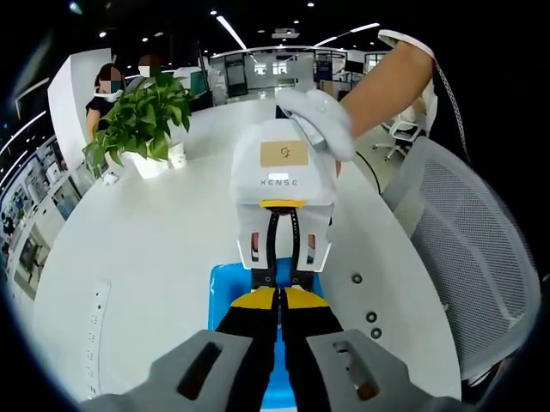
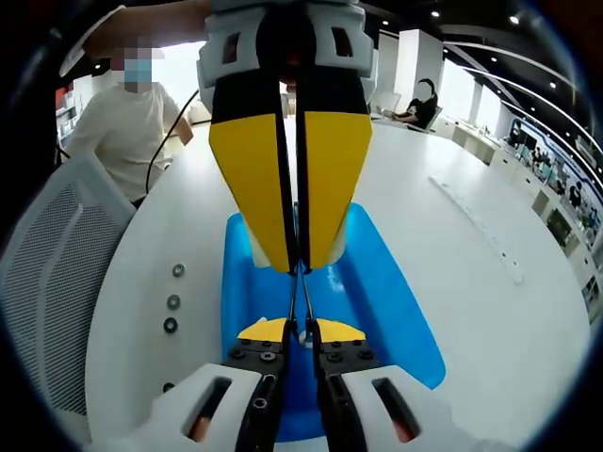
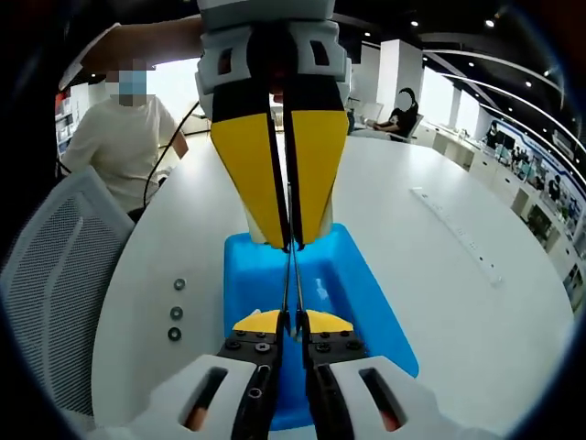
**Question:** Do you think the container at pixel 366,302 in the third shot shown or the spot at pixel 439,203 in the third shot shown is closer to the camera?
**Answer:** the container at pixel 366,302 in the third shot shown

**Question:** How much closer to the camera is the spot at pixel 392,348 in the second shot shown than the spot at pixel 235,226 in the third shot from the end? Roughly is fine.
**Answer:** 0.20 m

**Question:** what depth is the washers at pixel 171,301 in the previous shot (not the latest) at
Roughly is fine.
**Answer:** 0.15 m

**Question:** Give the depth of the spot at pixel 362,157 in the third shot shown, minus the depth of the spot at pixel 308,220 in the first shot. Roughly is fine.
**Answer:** 0.38 m

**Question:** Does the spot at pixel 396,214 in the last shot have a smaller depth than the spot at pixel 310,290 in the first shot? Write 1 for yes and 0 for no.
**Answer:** 0

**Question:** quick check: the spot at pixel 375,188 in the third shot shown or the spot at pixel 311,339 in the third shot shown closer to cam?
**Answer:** the spot at pixel 311,339 in the third shot shown

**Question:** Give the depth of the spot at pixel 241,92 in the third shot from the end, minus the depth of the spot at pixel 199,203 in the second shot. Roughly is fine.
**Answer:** 4.48 m

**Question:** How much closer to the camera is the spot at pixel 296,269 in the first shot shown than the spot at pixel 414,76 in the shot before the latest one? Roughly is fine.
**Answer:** 2.32 m

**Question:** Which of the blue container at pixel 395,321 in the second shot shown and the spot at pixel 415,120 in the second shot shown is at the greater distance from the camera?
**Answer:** the spot at pixel 415,120 in the second shot shown

